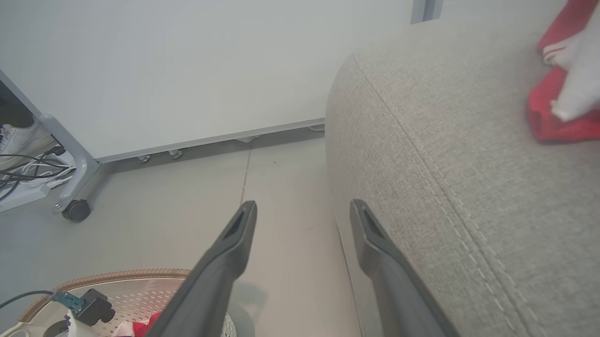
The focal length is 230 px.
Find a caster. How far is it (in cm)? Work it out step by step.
Pixel: (75, 210)
Edge pixels: (69, 220), (86, 201)
Size in the image = √((86 - 69)² + (220 - 201)²) = 25 px
Real size ≈ 6.6 cm
Depth = focal length × real size / size in the image = 230 × 6.6 / 25 = 60.7 cm
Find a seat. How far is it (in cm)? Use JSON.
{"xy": [468, 178], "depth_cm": 11.6}
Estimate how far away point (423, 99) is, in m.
0.166
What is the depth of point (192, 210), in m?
0.608
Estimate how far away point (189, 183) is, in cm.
68.6
